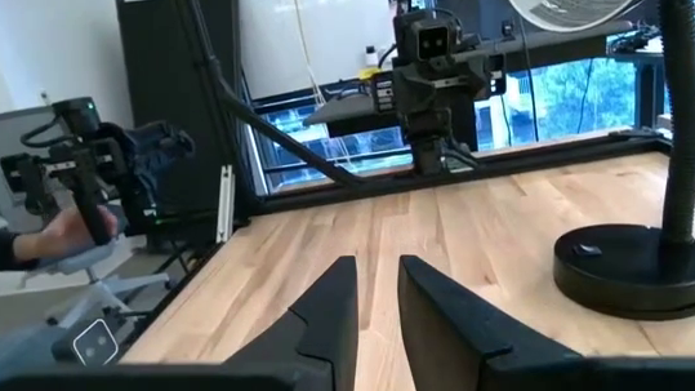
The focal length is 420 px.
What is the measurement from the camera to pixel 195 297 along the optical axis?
1.784ft

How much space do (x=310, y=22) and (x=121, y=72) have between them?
1369mm

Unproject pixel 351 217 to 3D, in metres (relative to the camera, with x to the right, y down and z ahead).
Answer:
(0.006, 0.037, 0.704)

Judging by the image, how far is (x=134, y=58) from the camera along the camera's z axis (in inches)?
108.46

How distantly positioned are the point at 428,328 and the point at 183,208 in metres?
0.920

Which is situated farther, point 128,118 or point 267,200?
point 128,118

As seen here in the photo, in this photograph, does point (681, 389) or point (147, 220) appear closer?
point (681, 389)

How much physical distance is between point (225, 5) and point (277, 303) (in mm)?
2849

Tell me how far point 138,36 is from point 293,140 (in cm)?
251.0

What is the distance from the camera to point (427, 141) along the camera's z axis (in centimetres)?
73.7

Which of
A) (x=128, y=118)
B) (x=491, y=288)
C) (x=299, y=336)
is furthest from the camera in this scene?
(x=128, y=118)

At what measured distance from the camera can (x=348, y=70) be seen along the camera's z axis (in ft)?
10.342

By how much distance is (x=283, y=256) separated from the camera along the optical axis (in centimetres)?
61.2

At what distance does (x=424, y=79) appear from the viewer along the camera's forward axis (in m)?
0.559

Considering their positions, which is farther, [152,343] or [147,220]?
[147,220]

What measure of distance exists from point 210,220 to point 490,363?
2.773 feet

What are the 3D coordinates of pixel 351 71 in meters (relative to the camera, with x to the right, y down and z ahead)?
(0.028, -0.924, 3.147)

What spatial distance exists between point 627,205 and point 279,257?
1.534 feet

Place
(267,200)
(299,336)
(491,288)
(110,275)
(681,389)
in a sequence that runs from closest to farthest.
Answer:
(681,389), (299,336), (491,288), (267,200), (110,275)

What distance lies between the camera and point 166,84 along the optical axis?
271.0 cm

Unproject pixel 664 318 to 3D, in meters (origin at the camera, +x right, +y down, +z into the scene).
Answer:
(0.253, 0.098, 0.332)

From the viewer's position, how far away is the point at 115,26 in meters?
2.820

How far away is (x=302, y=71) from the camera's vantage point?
3.222m
